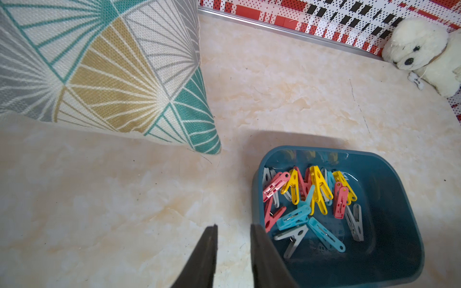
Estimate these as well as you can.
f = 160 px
What three-part shift, in the hand's frame, reaches the cushion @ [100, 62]?
[A] 4.3 in to the right / 3.3 in down / 3.3 in forward
[B] 4.3 in to the right / 3.3 in up / 3.3 in forward
[C] 4.3 in to the left / 3.3 in down / 3.3 in forward
[D] 4.3 in to the left / 3.3 in up / 3.3 in forward
D
Is the gripper more to the left than the yellow A-shaped plastic clothespin @ [317, 178] is?
[A] No
[B] Yes
B
how far is the yellow A-shaped plastic clothespin @ [317, 178] in front of gripper along the direction its pointing
[A] 6.1 in
[B] 3.1 in
A
